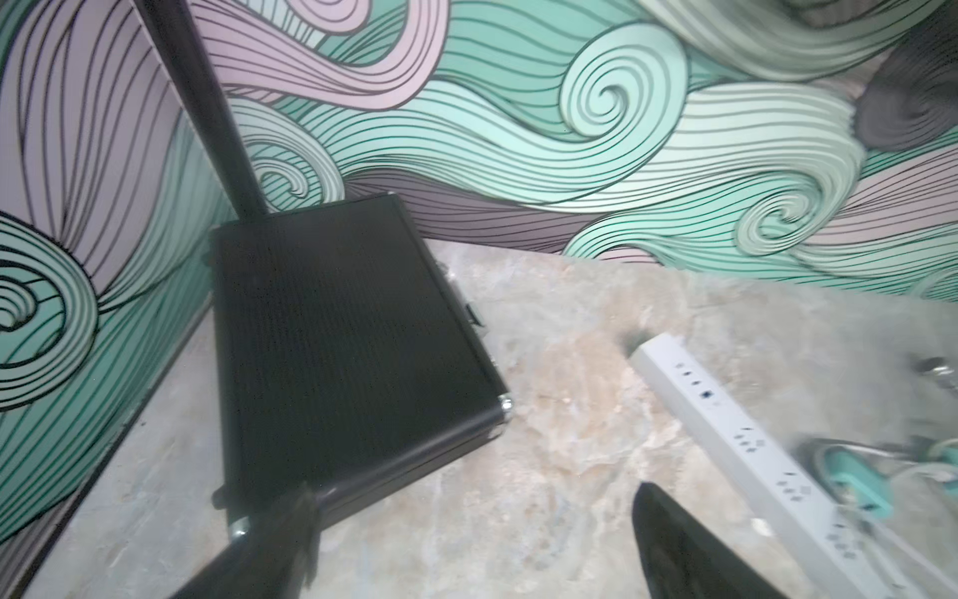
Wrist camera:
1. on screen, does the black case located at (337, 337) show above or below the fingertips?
The black case located at (337, 337) appears above the fingertips in the image.
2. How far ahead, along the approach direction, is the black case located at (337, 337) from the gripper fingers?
Roughly 19.0 centimeters ahead of the tips.
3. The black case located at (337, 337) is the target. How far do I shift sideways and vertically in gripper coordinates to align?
You'd move 11.9 centimeters to the left and 6.8 centimeters down.
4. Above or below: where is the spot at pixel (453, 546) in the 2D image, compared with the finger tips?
In the 2D image, the spot at pixel (453, 546) is below the finger tips.
